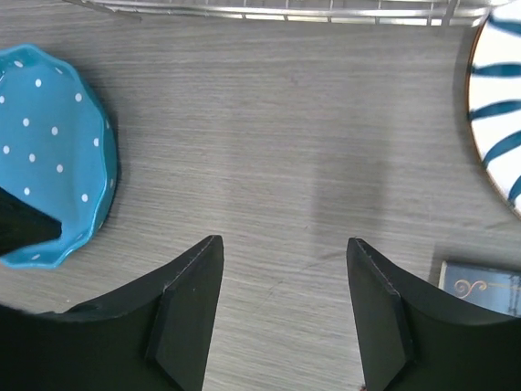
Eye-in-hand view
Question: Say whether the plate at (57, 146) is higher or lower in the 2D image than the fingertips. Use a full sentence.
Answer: The plate at (57, 146) is higher in the 2D image.

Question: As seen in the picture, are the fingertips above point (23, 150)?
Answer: No.

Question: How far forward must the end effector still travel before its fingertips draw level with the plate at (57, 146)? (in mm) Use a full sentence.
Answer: In the pointing direction, the distance still to close between the jaws and the plate at (57, 146) is 158 mm.

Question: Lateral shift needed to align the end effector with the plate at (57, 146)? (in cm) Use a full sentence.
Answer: The horizontal offset in the image from the tool tip to the plate at (57, 146) is 20.7 cm to the left.

